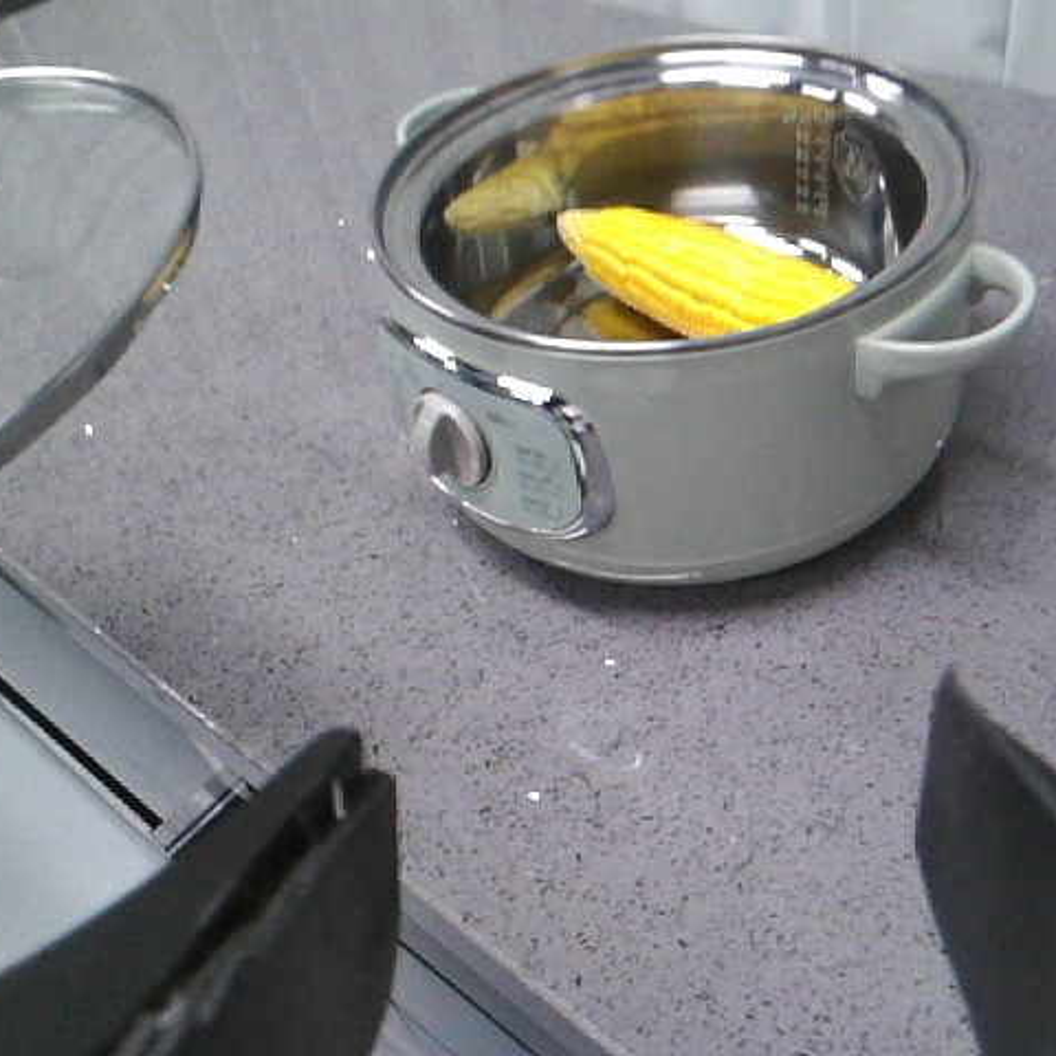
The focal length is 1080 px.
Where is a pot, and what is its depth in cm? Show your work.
Position in the image: (658, 456)
Edge pixels: (396, 387), (974, 238)
Span in the image = √((974 − 396)² + (387 − 238)²) = 597 px
True span ≈ 22.0 cm
Depth = focal length × true span ÷ span in the image = 1080 × 22.0 ÷ 597 = 39.8 cm
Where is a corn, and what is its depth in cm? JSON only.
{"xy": [687, 273], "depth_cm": 46.1}
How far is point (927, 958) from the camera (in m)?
0.34
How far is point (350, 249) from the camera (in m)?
0.68
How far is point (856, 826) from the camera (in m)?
0.37
